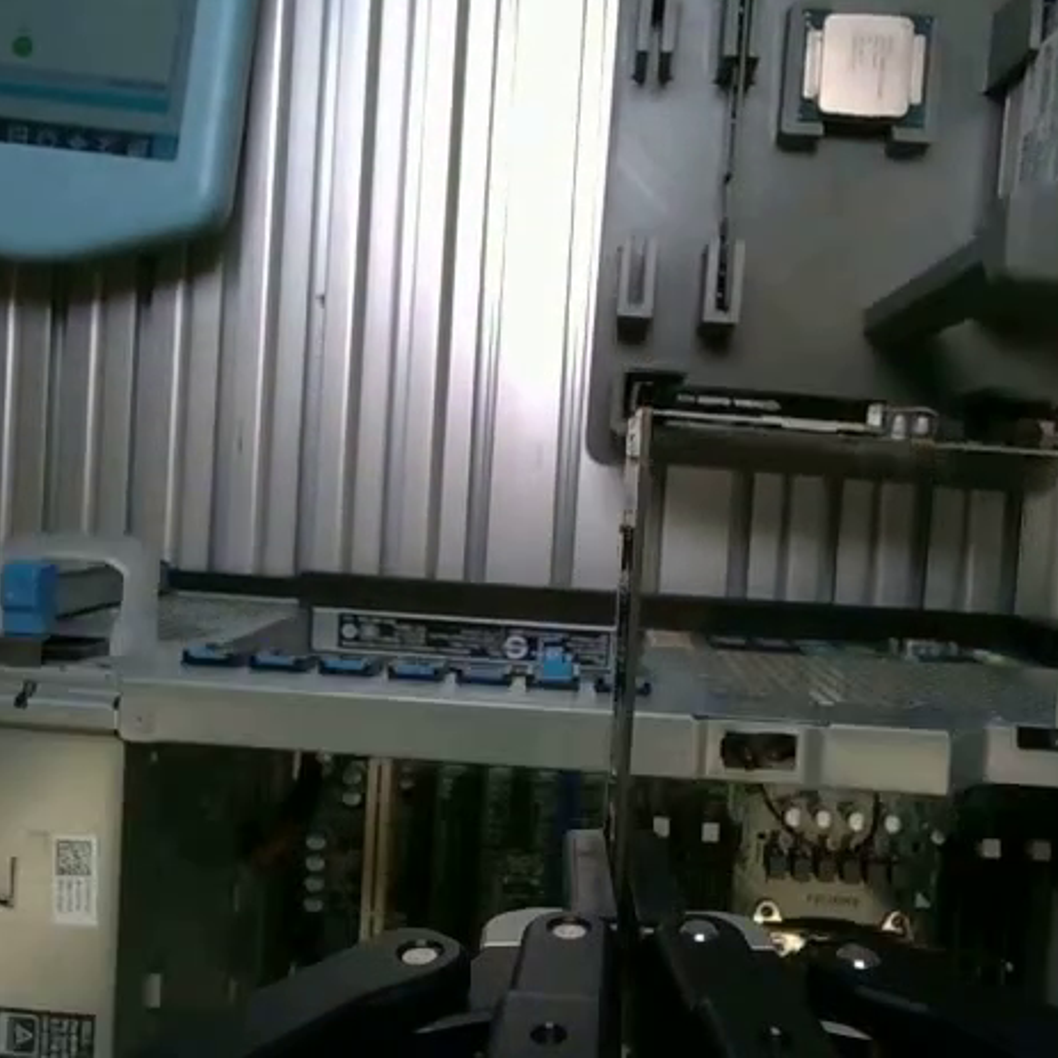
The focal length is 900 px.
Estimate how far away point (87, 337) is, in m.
0.415
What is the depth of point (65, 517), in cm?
41.7
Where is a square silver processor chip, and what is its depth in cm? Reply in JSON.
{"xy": [867, 58], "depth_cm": 37.6}
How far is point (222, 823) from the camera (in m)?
0.324
